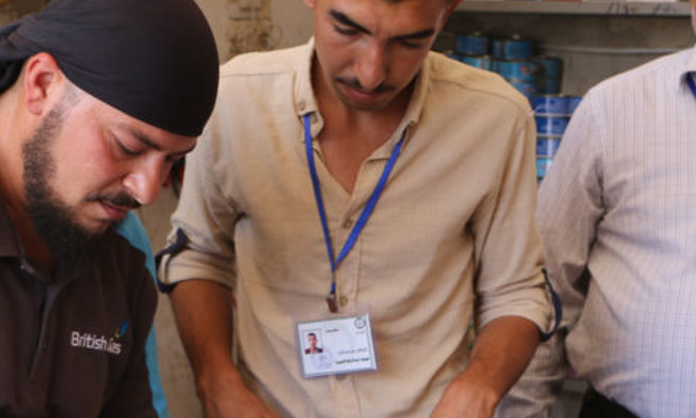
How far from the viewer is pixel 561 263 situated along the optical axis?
303cm

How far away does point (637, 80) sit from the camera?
3051 mm

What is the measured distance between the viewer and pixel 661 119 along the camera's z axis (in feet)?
9.78

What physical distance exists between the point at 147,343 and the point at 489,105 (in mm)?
697

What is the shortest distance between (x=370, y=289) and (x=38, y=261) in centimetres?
63

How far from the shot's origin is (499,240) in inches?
94.1

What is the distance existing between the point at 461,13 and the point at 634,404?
2.39 meters

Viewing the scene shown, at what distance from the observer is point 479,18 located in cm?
508

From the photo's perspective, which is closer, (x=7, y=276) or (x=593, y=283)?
(x=7, y=276)

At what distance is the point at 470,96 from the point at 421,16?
34cm

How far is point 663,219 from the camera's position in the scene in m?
2.90

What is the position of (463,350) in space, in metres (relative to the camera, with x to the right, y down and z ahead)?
(0.20, 0.24, 2.41)

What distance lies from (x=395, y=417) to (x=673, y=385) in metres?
0.78

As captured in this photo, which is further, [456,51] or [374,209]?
[456,51]

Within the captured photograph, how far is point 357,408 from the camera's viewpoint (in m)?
2.30

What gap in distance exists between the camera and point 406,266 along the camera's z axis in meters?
2.32

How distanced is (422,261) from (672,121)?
90 cm

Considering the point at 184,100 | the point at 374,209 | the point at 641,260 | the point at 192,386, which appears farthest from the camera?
the point at 192,386

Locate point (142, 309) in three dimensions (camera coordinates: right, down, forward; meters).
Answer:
(-0.29, 0.15, 2.07)

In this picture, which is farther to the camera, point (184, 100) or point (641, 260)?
point (641, 260)

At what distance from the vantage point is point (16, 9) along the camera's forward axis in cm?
328

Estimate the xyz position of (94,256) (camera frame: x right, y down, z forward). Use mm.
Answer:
(-342, 64, 1959)

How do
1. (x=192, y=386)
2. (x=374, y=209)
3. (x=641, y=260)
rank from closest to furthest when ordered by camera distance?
(x=374, y=209) → (x=641, y=260) → (x=192, y=386)
